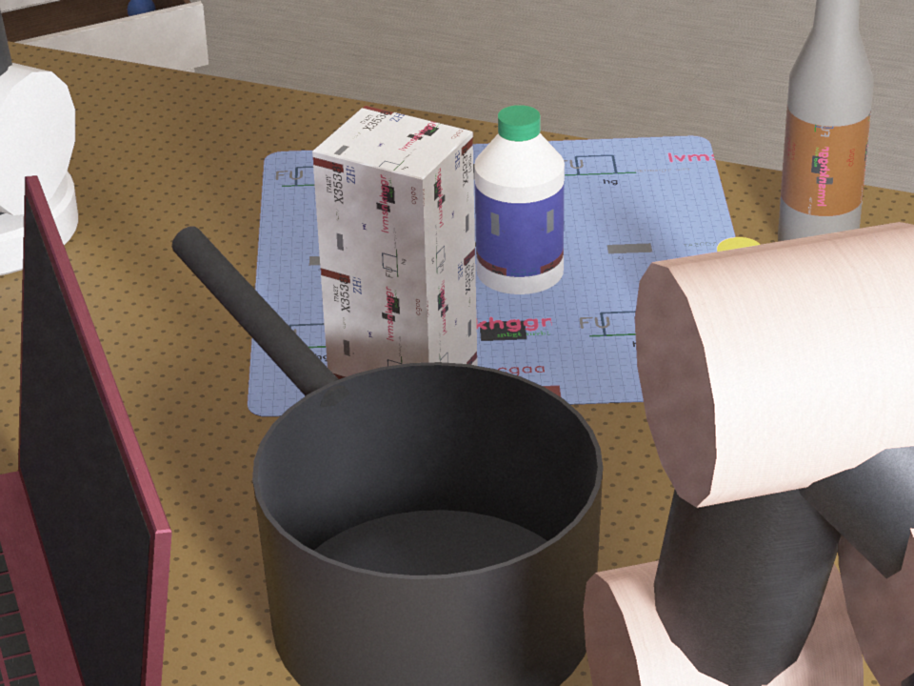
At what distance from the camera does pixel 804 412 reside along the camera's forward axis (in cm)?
85.1

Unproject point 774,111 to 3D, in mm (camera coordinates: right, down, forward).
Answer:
(481, -350, 3326)

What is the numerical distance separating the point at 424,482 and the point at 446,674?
19.3cm

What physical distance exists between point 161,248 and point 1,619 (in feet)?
1.42

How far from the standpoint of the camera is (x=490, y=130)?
1.80 meters

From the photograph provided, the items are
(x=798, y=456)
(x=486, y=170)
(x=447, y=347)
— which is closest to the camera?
(x=798, y=456)

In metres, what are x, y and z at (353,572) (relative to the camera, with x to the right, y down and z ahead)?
(-0.056, 0.123, 1.178)

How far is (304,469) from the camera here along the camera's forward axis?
52.25 inches

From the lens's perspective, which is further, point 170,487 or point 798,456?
point 170,487

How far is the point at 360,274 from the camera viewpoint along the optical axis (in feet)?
4.62

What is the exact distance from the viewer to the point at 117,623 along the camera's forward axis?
1140 millimetres

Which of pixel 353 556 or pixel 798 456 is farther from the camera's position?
pixel 353 556

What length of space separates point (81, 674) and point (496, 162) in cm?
49.8

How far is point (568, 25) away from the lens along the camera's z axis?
11.739ft

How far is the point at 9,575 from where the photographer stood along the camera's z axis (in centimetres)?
133.7

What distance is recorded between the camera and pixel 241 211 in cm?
170.5

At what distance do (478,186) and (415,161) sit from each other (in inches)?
8.57
